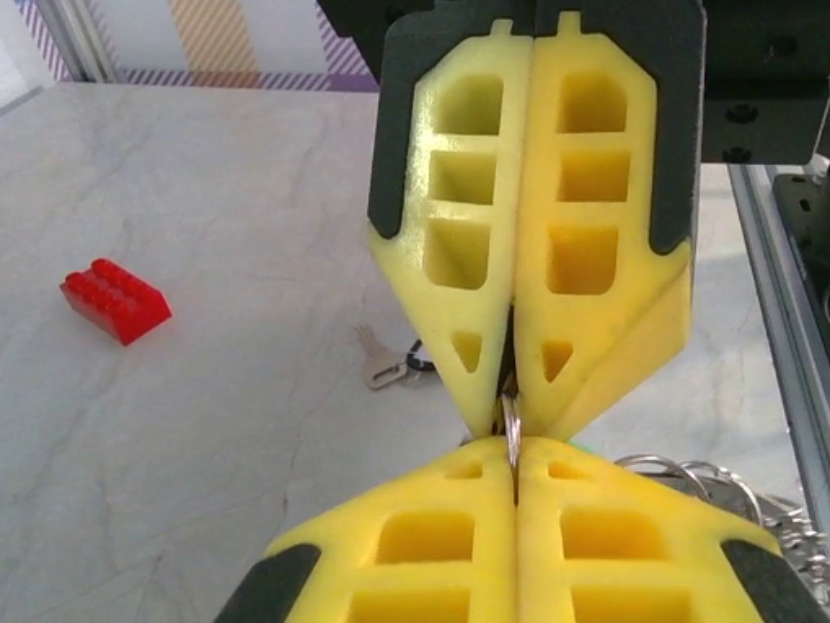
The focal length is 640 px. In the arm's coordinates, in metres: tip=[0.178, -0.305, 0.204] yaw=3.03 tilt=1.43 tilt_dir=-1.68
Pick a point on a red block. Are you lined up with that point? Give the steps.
Red block: pixel (106, 296)
Going straight down, the gripper lands: below the image
Gap right in the image ~ -0.250 m
Gap up in the image ~ 0.239 m
Image right, in the arm's axes = (cos(yaw), sin(yaw)) = (cos(3.03), sin(3.03)) = (-0.994, 0.111)
Image up, in the arm's axes = (-sin(yaw), cos(yaw)) = (-0.111, -0.994)
Move = gap right * image right + gap up * image up = -0.250 * (-0.994, 0.111) + 0.239 * (-0.111, -0.994) = (0.222, -0.265) m
New position = tip + move = (0.178, -0.305) + (0.222, -0.265) = (0.400, -0.570) m
Length of the move = sqrt(0.222**2 + (-0.265)**2) = 0.346 m
Lined up (within 0.02 m)? 0.346 >= 0.02, so no
